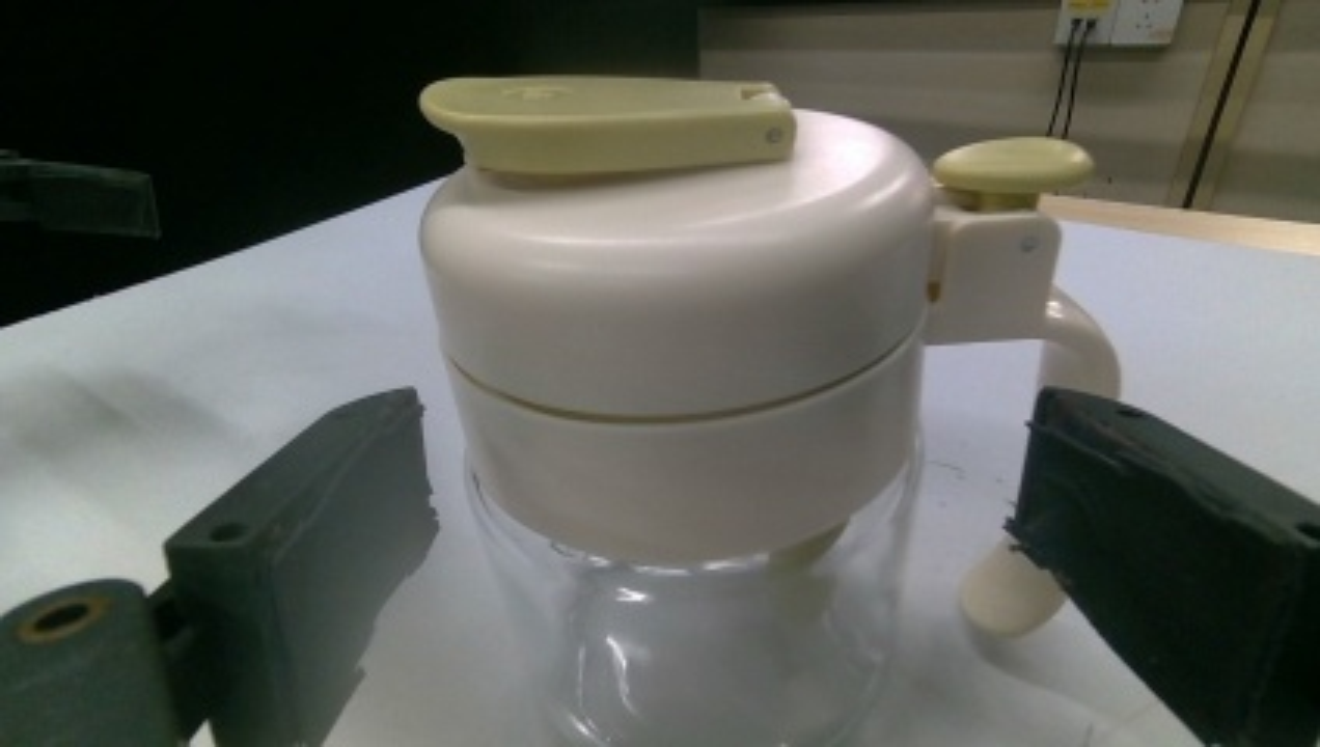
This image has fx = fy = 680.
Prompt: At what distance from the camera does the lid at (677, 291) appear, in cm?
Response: Roughly 7.6 cm from the viewpoint.

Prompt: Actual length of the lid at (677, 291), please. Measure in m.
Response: Roughly 0.065 m.

